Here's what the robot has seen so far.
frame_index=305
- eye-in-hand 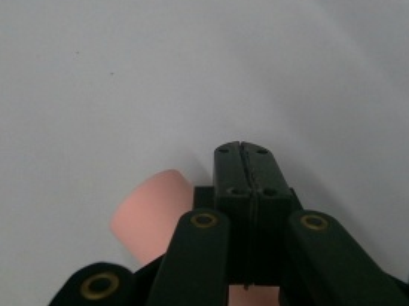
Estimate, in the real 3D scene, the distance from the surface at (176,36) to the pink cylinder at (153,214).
8.8 centimetres
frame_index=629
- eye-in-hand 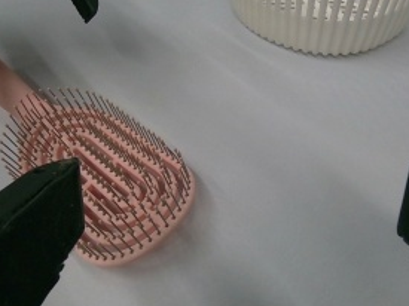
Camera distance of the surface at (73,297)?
15.3 centimetres
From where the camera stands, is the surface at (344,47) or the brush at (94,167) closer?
the brush at (94,167)
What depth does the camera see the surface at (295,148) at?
19.0 centimetres
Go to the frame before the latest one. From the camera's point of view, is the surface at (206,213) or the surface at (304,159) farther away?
the surface at (304,159)
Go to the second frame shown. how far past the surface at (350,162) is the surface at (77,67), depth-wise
8.2 centimetres
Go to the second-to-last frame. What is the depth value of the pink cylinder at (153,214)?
9.4 centimetres
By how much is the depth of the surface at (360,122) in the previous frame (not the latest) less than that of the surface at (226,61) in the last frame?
12.3 centimetres
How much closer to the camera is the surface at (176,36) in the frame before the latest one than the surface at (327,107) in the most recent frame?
6.1 centimetres
